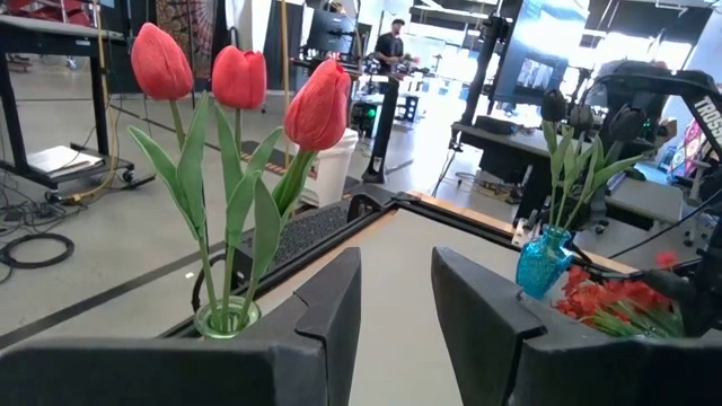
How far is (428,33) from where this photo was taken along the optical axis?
479.4 centimetres

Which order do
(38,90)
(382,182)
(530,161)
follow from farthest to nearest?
(38,90) → (382,182) → (530,161)

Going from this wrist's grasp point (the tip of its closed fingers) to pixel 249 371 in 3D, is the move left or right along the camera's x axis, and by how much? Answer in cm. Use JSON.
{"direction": "left", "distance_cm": 2.1}

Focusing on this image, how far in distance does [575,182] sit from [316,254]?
1.456 ft

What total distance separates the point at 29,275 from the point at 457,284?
221.8 cm

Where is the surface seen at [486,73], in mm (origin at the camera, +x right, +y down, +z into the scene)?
(450, -486, 1332)

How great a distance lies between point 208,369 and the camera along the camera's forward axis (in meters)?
0.035

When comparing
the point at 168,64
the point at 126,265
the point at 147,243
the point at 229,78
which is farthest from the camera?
the point at 147,243

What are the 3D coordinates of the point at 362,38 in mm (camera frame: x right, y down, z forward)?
(-15, -2174, 4721)

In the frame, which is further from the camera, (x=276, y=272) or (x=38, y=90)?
(x=38, y=90)

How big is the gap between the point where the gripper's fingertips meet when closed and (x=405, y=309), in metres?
0.464

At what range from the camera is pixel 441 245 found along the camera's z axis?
751 mm

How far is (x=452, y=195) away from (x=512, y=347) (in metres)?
3.633

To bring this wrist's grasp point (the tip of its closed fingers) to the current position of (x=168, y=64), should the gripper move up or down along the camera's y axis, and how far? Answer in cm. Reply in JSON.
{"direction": "up", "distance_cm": 11.3}

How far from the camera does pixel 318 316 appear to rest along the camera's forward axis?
6.6 cm

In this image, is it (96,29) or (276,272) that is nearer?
(276,272)

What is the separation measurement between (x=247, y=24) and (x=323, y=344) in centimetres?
470.7

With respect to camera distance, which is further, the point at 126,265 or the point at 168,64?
the point at 126,265

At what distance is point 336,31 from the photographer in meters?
4.350

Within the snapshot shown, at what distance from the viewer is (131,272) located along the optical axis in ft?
5.897

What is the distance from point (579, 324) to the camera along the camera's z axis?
6.2 cm

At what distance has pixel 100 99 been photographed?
8.128 feet

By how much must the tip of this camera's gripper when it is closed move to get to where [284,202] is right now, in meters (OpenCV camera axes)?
(-0.058, -0.022, 0.113)

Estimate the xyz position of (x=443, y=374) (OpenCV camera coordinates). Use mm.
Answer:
(98, 207, 446)

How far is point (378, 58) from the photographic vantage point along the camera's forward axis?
14.996ft

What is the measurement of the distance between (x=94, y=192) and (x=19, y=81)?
330.7 cm

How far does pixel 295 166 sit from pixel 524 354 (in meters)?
0.176
